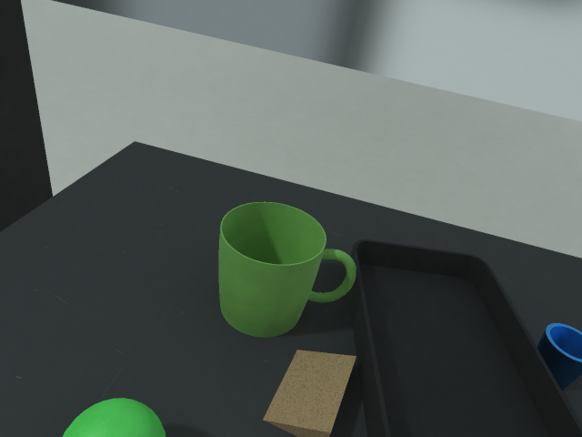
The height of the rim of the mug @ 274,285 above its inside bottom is 0.093 metres.
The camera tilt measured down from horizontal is 33 deg.
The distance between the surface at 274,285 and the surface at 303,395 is 0.095 metres.
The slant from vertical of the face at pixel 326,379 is 66 deg.
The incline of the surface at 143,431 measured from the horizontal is 36 deg.
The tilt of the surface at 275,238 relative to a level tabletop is 86 deg.
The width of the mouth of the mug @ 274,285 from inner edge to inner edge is 0.097 metres.
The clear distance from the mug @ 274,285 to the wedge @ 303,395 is 0.022 metres.
